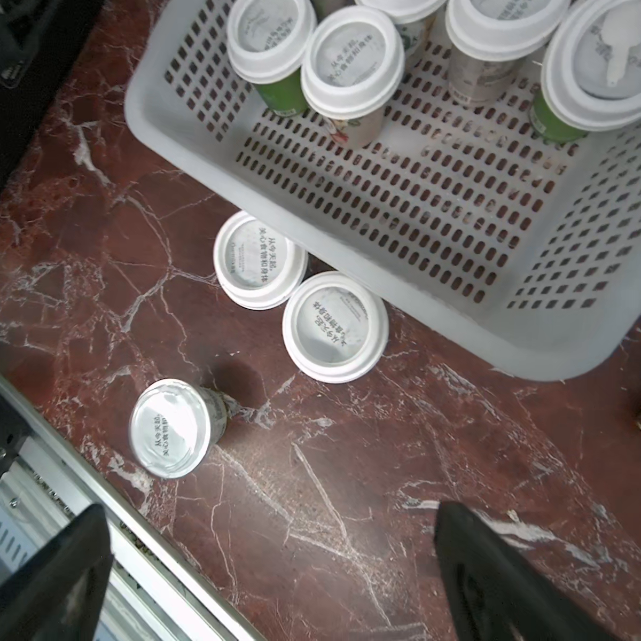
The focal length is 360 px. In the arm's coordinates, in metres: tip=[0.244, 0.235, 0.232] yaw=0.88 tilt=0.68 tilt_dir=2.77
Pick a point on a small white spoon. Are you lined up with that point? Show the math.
Small white spoon: pixel (627, 23)
Spot straight below the gripper: (336, 425)
Offset right in the picture ~ 0.181 m
Offset up in the picture ~ 0.228 m
Picture right, in the arm's axes = (cos(yaw), sin(yaw)) = (cos(0.88), sin(0.88)) = (0.637, 0.771)
Picture up, in the arm's axes = (-sin(yaw), cos(yaw)) = (-0.771, 0.637)
Move = offset right * picture right + offset up * picture up = 0.181 * (0.637, 0.771) + 0.228 * (-0.771, 0.637) = (-0.060, 0.285) m
Target = tip + move = (0.244, 0.235) + (-0.060, 0.285) = (0.184, 0.520) m
Length of the move = sqrt((-0.060)**2 + 0.285**2) = 0.291 m
Lined up (within 0.02 m)? 0.291 >= 0.02, so no
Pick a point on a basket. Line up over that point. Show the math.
Basket: pixel (520, 239)
Spot straight below the gripper: (336, 425)
Offset right in the picture ~ 0.147 m
Offset up in the picture ~ 0.138 m
Picture right, in the arm's axes = (cos(yaw), sin(yaw)) = (cos(0.88), sin(0.88)) = (0.637, 0.771)
Picture up, in the arm's axes = (-sin(yaw), cos(yaw)) = (-0.771, 0.637)
Move = offset right * picture right + offset up * picture up = 0.147 * (0.637, 0.771) + 0.138 * (-0.771, 0.637) = (-0.013, 0.201) m
Target = tip + move = (0.244, 0.235) + (-0.013, 0.201) = (0.231, 0.436) m
Length of the move = sqrt((-0.013)**2 + 0.201**2) = 0.201 m
Already lined up (within 0.02 m)? 0.201 >= 0.02, so no
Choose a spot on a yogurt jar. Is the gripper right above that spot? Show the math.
Yogurt jar: pixel (352, 65)
Spot straight below the gripper: (336, 425)
Offset right in the picture ~ 0.025 m
Offset up in the picture ~ 0.245 m
Picture right, in the arm's axes = (cos(yaw), sin(yaw)) = (cos(0.88), sin(0.88)) = (0.637, 0.771)
Picture up, in the arm's axes = (-sin(yaw), cos(yaw)) = (-0.771, 0.637)
Move = offset right * picture right + offset up * picture up = 0.025 * (0.637, 0.771) + 0.245 * (-0.771, 0.637) = (-0.173, 0.175) m
Target = tip + move = (0.244, 0.235) + (-0.173, 0.175) = (0.071, 0.410) m
Length of the move = sqrt((-0.173)**2 + 0.175**2) = 0.246 m
Lined up (within 0.02 m)? 0.246 >= 0.02, so no
